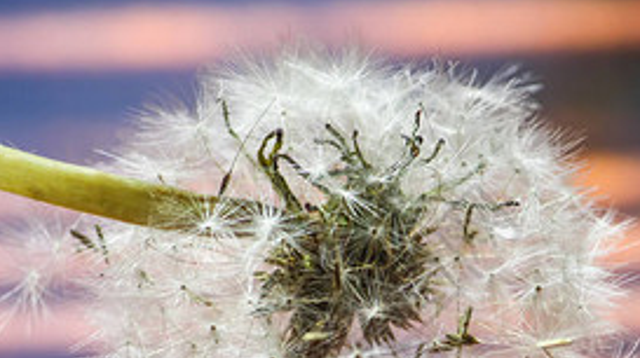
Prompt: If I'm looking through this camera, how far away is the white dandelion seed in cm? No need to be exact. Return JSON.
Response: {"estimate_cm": 10}

